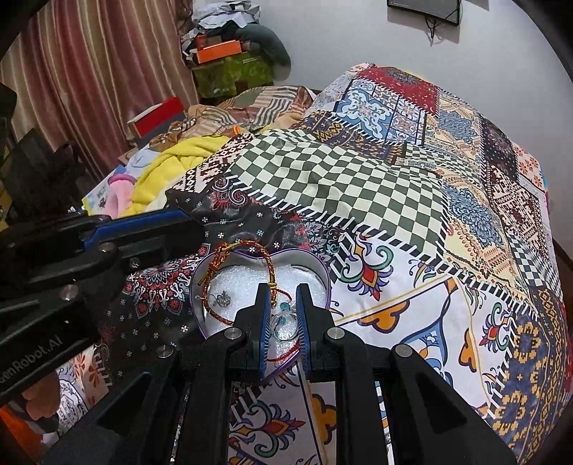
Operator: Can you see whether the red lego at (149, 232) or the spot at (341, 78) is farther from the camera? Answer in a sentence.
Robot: I don't see the red lego anywhere in the frame.
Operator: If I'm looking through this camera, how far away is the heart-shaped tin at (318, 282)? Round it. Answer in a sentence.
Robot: Measured from the camera, the heart-shaped tin at (318, 282) is 6 inches away.
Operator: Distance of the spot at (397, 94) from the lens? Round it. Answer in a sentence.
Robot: Along the camera's viewing axis, the spot at (397, 94) is 17 inches out.
